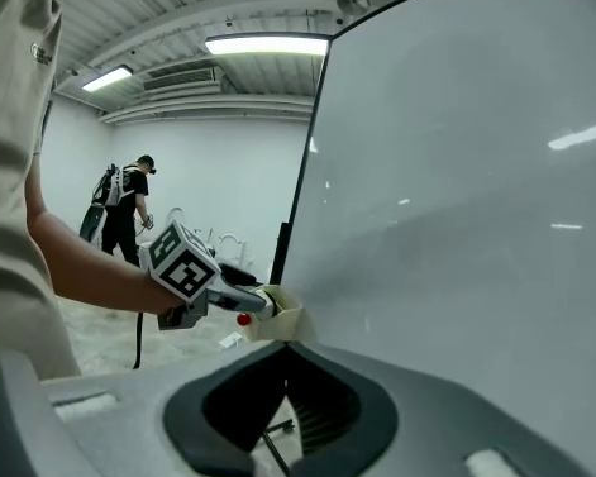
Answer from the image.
Q: If I'm looking through this camera, how far away is the box near x=279, y=314?
A) 37 cm
B) 15 cm
C) 24 cm
A: A
Q: the depth at point x=149, y=111?
A) 571 cm
B) 363 cm
C) 231 cm
A: C
Q: Which object, point x=314, y=176 or point x=195, y=218, has more distance to the camera?
A) point x=195, y=218
B) point x=314, y=176
A: A
Q: At what distance from the camera does point x=275, y=100 appear?
A) 208 cm
B) 413 cm
C) 820 cm
D) 105 cm
A: A
